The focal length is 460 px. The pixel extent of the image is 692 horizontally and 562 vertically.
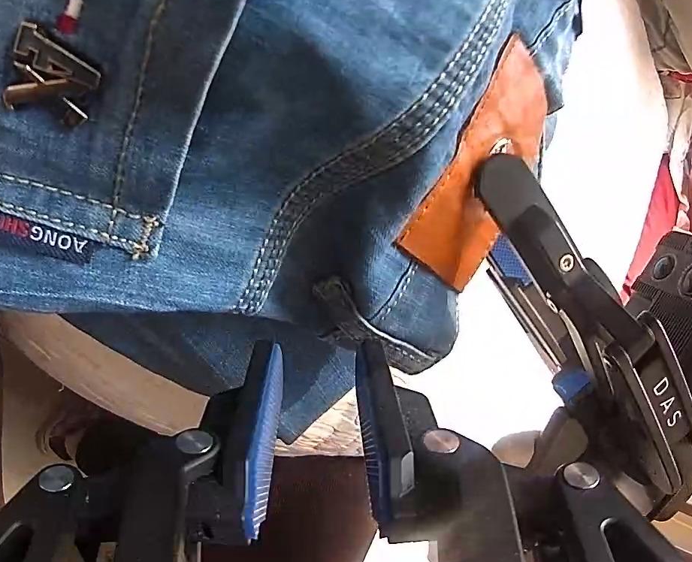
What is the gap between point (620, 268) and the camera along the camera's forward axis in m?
0.535

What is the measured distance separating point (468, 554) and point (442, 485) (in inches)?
0.71

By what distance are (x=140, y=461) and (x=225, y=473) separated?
14 mm

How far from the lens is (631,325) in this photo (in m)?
0.138

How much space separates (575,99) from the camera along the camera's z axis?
30.7cm

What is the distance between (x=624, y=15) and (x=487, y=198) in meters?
0.420

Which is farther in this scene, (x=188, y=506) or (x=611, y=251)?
(x=611, y=251)

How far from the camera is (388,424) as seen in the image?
87 mm

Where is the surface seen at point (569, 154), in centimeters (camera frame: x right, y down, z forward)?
(17.5, -9.4, 32.0)

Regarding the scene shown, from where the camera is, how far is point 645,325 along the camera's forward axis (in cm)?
13.6

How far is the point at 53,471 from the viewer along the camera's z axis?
2.46 inches

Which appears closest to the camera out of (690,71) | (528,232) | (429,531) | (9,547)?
(9,547)

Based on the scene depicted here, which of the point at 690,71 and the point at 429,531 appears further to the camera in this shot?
the point at 690,71

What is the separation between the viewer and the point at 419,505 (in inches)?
2.79

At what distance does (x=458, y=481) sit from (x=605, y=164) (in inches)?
16.59

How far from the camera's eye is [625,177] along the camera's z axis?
0.454 m

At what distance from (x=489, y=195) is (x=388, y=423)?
0.085 m

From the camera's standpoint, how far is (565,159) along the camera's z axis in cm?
31.6

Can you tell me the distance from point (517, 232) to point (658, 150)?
2.070 ft

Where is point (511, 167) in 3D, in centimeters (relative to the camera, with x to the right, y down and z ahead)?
(5.4, -3.6, 14.0)

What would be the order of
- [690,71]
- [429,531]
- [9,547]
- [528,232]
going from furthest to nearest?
[690,71]
[528,232]
[429,531]
[9,547]

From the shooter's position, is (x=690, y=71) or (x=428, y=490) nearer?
(x=428, y=490)

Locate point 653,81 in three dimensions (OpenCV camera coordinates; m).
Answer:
(0.427, -0.258, 0.487)
